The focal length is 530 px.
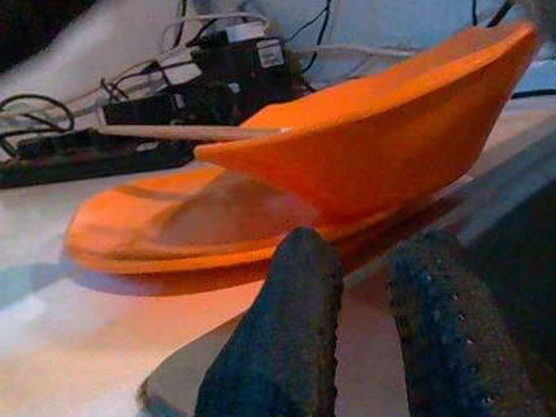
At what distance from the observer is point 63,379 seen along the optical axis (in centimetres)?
19.2

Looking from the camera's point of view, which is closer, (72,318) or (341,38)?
(72,318)

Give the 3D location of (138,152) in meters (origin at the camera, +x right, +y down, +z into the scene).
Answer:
(-0.145, -0.059, 0.562)

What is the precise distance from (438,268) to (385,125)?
122 mm

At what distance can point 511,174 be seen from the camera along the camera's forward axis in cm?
30.2

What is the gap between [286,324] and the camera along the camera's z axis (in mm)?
69

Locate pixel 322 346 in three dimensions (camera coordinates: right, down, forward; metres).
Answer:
(0.006, 0.018, 0.067)

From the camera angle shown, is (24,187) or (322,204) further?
(24,187)

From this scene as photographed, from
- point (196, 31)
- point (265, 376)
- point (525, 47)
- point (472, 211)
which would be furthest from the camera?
point (196, 31)

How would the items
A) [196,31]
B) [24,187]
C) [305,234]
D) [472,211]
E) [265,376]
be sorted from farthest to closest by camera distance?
[196,31] > [24,187] > [472,211] > [305,234] > [265,376]

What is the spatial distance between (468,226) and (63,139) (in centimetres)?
52.3

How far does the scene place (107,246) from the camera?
307 millimetres

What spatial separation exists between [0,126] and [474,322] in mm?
820

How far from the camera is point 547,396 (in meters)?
0.057

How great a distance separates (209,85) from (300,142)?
1.746 ft

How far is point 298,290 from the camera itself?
76 mm

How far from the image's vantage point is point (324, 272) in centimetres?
8.3

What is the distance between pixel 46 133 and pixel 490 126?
703 mm

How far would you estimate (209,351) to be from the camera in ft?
0.578

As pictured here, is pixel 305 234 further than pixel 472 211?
No

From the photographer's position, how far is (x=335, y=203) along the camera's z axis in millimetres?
237

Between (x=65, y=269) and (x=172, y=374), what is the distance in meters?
0.169

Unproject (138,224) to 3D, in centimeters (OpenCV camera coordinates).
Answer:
(-8.9, 1.0, 34.2)
